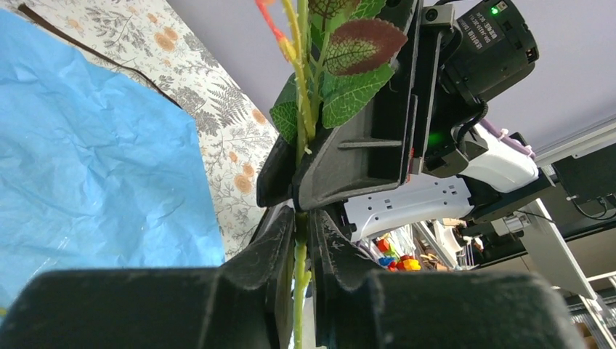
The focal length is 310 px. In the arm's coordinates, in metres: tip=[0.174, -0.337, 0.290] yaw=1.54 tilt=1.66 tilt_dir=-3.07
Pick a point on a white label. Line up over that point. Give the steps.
White label: pixel (483, 33)
Spot straight below the gripper: (304, 217)
Gap right in the image ≈ 0.041 m
Gap up in the image ≈ 0.118 m
Image right, in the arm's axes = (cos(yaw), sin(yaw)) = (cos(1.54), sin(1.54)) = (0.031, 1.000)
Image up, in the arm's axes = (-sin(yaw), cos(yaw)) = (-1.000, 0.031)
Move = gap right × image right + gap up × image up = 0.041 × (0.031, 1.000) + 0.118 × (-1.000, 0.031) = (-0.117, 0.045) m
Target = tip + move = (0.174, -0.337) + (-0.117, 0.045) = (0.057, -0.292) m
Distance to move = √((-0.117)² + 0.045²) = 0.125 m
Already lined up (within 0.02 m)? 0.125 ≥ 0.02, so no
